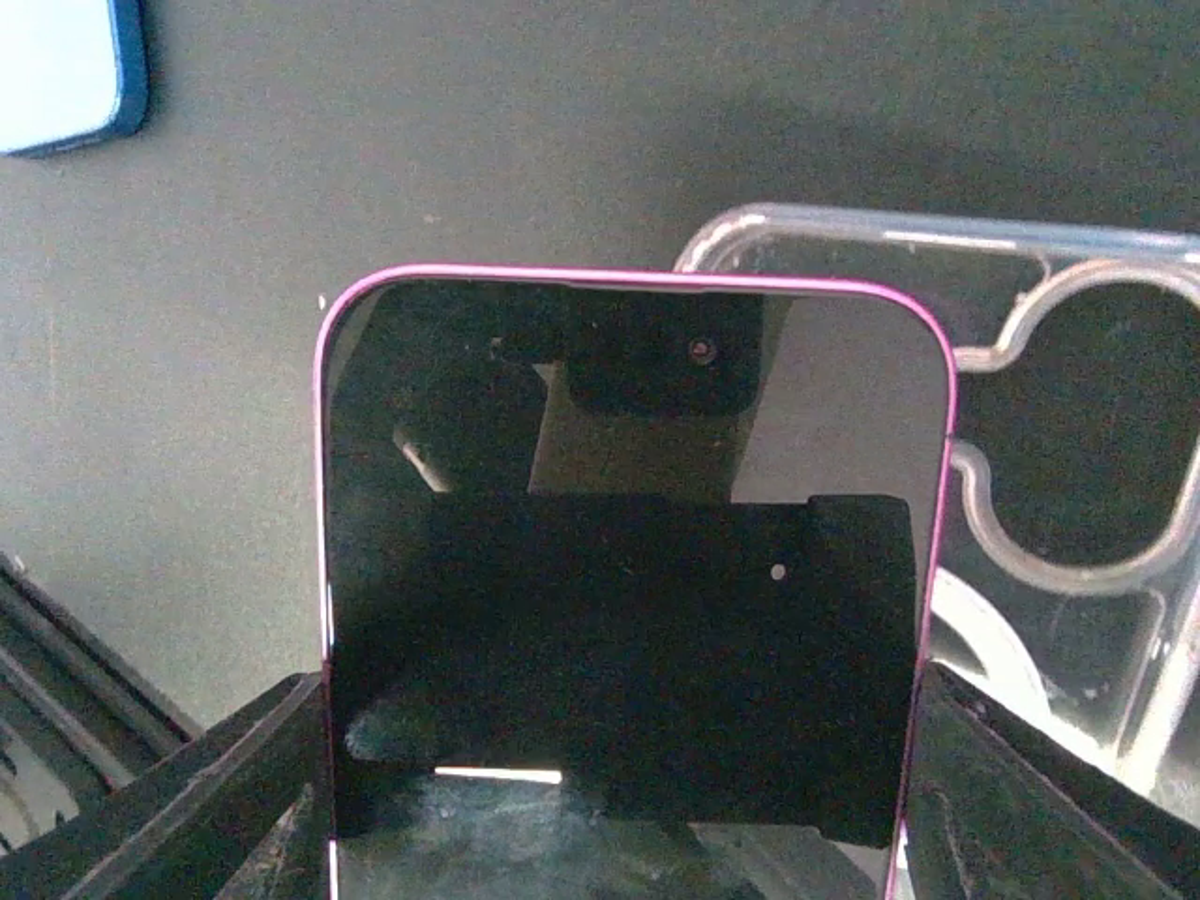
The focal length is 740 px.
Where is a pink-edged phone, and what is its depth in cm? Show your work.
Pixel: (630, 505)
Endpoints: (321, 581), (926, 587)
Size in the image = √((926 - 321)² + (587 - 581)²) = 605 px
Physical size ≈ 7.0 cm
Depth = focal length × physical size / size in the image = 740 × 7.0 / 605 = 8.6 cm
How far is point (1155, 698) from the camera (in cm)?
10.1
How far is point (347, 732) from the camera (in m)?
0.074
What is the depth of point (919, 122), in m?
0.103
